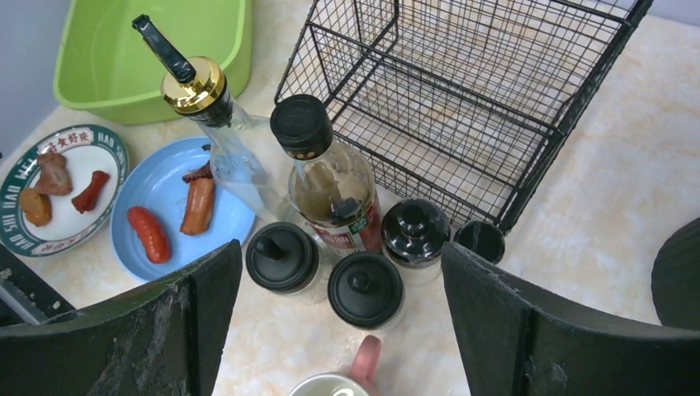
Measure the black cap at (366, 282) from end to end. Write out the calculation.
True size ≈ 6.0 cm
Endpoints: (366, 252), (366, 328)
Size in the image = 328 − 252 = 76 px
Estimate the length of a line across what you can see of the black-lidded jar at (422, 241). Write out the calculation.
True size ≈ 5.4 cm
Endpoints: (382, 241), (448, 241)
Size in the image = 448 − 382 = 66 px
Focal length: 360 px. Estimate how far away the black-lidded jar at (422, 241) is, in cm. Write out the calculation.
Distance from the camera = focal length × true size / size in the image = 360 × 5.4 / 66 = 29.5 cm
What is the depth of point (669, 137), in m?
0.407
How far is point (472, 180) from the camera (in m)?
0.423
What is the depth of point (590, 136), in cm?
42.2
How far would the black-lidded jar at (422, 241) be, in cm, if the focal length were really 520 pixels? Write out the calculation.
Distance from the camera = focal length × true size / size in the image = 520 × 5.4 / 66 = 42.5 cm
